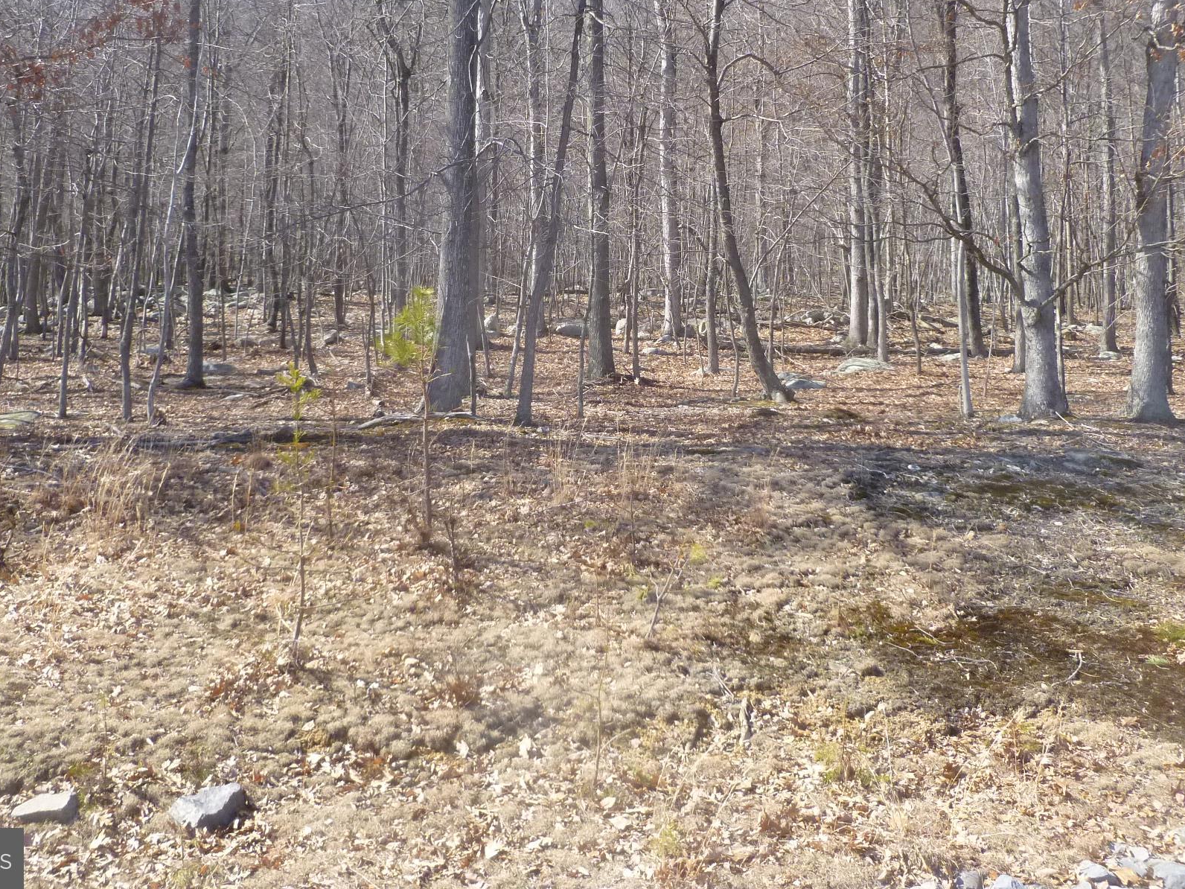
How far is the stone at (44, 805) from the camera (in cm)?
530.0
